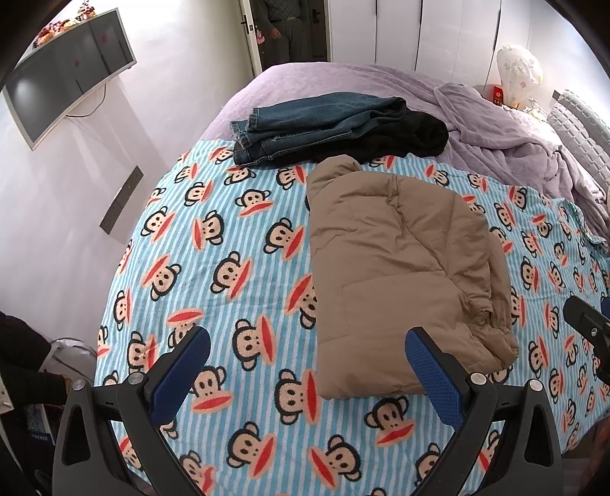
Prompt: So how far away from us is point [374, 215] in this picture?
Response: Around 28.9 centimeters

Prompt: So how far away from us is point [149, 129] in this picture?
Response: Around 103.4 centimeters

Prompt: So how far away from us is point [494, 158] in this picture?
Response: Around 55.0 centimeters

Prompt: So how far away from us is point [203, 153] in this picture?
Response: Around 55.2 centimeters

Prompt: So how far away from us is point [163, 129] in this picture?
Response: Around 116.0 centimeters

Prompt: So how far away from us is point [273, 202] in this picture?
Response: Around 46.1 centimeters

